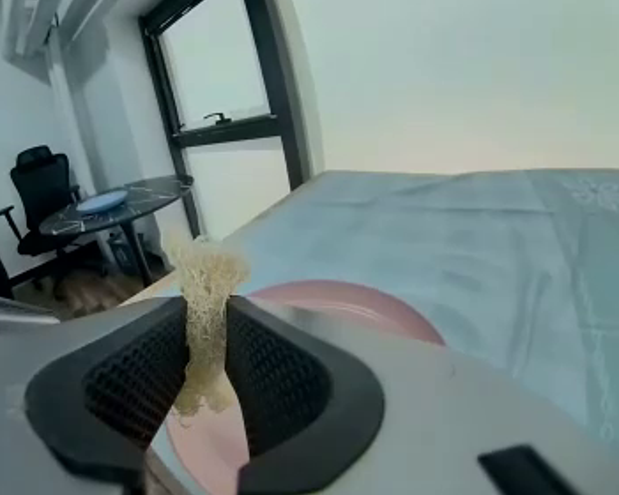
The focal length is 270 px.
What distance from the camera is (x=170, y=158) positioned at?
1.517 meters

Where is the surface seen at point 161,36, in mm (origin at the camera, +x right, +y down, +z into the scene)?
(-838, -1296, 1119)

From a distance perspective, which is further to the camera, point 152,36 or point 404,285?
point 152,36

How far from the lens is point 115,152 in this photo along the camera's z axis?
4.698ft

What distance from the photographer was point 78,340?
57 mm

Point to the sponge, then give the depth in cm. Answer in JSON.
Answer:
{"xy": [206, 315], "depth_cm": 10.9}

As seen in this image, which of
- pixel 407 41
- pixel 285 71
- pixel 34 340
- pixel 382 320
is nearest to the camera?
pixel 34 340

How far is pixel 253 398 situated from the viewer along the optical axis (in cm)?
10.1

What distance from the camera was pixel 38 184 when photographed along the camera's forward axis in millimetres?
1325

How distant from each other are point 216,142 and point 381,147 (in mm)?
877

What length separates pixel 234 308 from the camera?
0.107 metres

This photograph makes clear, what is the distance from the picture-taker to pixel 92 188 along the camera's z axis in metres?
1.556

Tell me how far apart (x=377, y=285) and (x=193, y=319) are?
1.039 ft

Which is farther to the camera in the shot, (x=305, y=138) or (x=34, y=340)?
(x=305, y=138)

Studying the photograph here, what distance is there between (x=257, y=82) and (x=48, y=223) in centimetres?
121.3

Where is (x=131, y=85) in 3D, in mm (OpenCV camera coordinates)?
(-1029, -953, 1145)

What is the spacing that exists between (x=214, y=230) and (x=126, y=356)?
6.031 ft

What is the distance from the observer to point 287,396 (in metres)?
0.084
